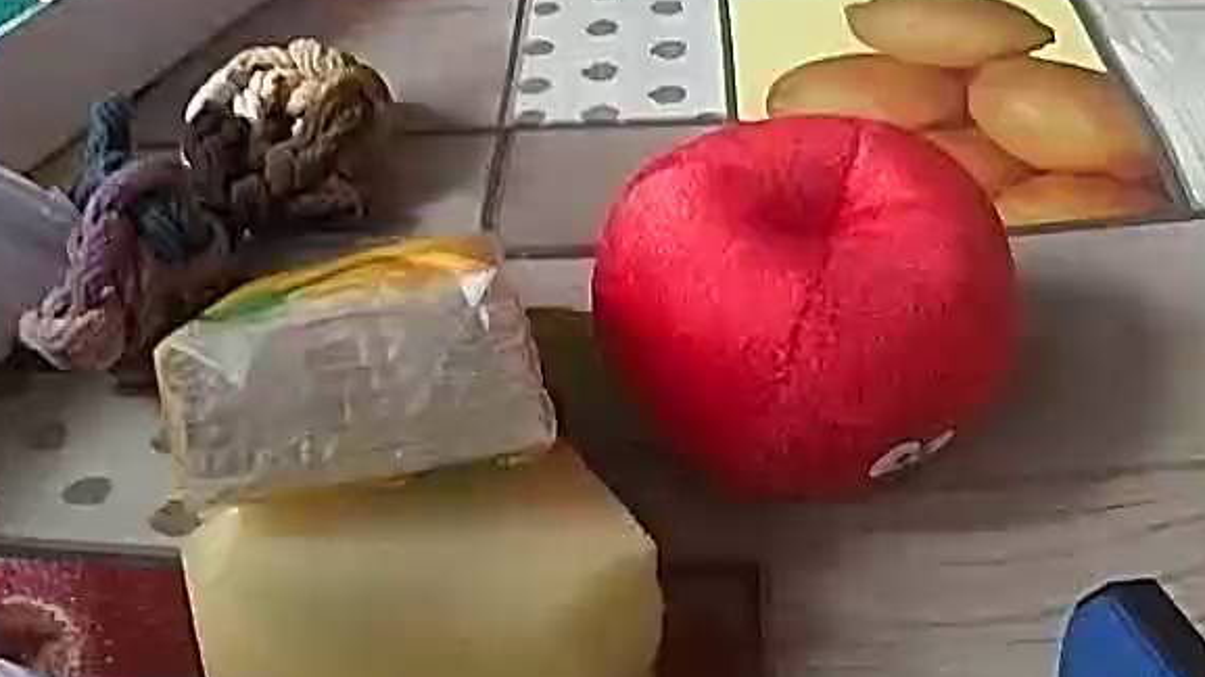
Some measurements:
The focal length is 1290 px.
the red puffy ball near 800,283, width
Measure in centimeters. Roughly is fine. Width-wise, the red puffy ball near 800,283 comes in at 6 centimeters.
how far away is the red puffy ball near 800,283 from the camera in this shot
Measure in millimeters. The distance between the lens and the red puffy ball near 800,283 is 184 millimeters.
